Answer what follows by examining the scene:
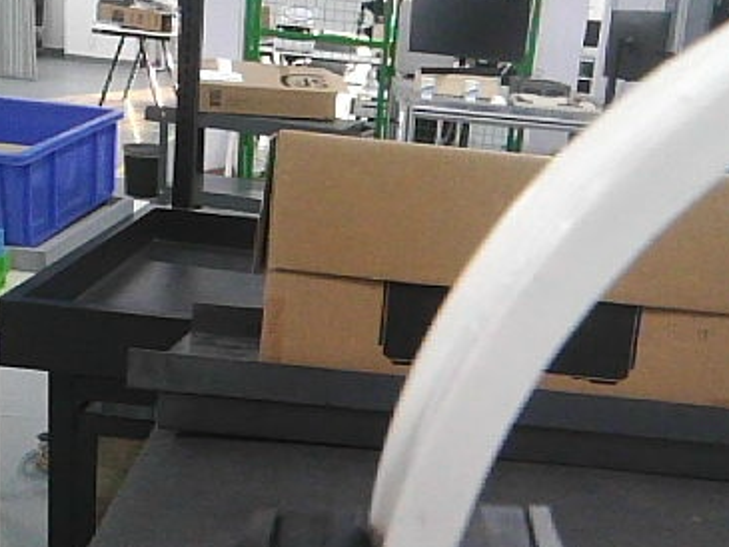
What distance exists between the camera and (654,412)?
2.999ft

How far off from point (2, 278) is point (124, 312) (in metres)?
0.19

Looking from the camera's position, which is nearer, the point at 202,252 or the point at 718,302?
the point at 718,302

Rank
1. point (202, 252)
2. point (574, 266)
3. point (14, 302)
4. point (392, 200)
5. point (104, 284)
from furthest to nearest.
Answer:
point (202, 252) > point (104, 284) > point (14, 302) > point (392, 200) > point (574, 266)

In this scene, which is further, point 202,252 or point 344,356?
point 202,252

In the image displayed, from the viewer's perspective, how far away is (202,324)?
114.4 cm

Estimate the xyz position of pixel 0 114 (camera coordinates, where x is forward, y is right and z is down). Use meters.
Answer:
(1.765, -0.637, -0.278)

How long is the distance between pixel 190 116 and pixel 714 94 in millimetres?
1835

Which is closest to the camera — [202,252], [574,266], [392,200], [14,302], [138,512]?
[574,266]

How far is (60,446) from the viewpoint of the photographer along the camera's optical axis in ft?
4.59

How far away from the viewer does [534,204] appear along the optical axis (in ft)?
0.30

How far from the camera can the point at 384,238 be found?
905 mm

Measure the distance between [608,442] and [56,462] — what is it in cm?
82.3

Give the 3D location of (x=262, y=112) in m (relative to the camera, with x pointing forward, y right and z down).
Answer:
(3.030, -0.310, -0.490)

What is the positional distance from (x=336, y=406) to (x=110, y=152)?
3.227 feet

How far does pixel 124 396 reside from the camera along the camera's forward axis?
139.7 cm

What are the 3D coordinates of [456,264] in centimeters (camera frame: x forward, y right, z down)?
(91.1, 8.5, -0.8)

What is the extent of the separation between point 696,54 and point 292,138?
32.10 inches

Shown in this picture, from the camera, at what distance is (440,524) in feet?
0.28

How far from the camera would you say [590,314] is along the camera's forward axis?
3.016ft

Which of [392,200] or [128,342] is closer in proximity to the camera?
[392,200]

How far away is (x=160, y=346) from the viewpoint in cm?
130.1

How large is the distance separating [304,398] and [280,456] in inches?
2.30
